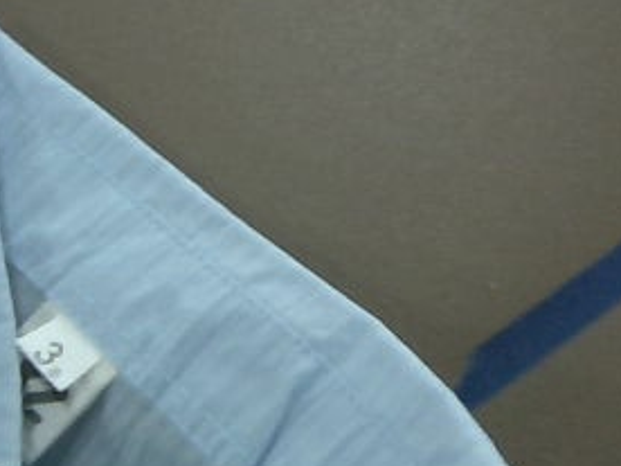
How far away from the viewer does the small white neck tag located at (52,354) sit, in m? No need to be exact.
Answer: 0.23m from the camera.
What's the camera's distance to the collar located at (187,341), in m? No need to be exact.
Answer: Approximately 0.22m.
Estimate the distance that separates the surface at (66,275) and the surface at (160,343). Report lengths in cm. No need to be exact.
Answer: About 3cm.
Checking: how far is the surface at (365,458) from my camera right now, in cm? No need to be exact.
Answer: 20cm.
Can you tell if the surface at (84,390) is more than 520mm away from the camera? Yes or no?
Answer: No
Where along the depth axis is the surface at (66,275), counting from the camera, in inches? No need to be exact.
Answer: I'd say 9in.
